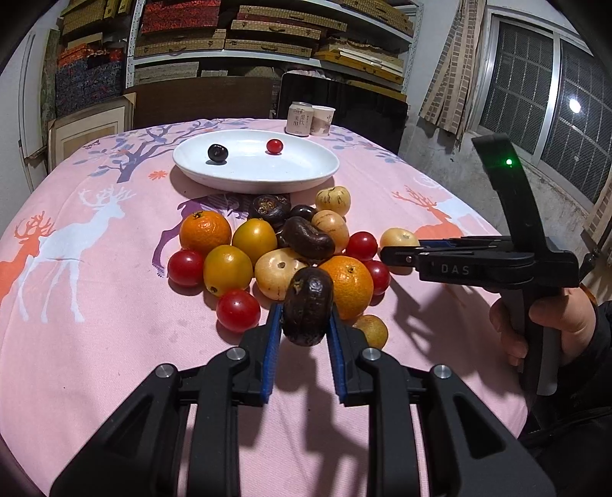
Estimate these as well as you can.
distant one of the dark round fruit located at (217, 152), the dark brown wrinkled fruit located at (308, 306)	dark round fruit
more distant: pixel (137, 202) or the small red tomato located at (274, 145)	small red tomato located at (274, 145)
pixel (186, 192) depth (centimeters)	27
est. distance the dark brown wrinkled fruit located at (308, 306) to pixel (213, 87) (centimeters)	143
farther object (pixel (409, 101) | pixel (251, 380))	pixel (409, 101)
